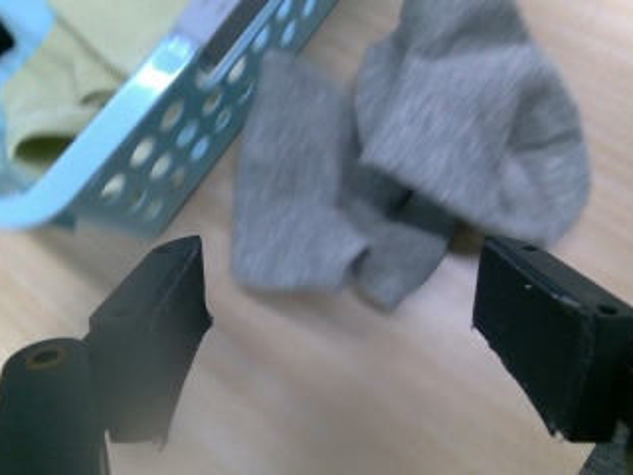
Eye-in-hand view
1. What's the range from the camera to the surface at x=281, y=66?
Around 14.5 cm.
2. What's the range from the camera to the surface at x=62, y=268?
Around 18.7 cm.
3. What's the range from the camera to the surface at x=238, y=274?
Around 15.7 cm.
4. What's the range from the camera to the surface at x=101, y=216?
Around 13.7 cm.
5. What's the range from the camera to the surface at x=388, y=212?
Around 16.9 cm.
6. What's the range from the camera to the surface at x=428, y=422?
Around 16.6 cm.
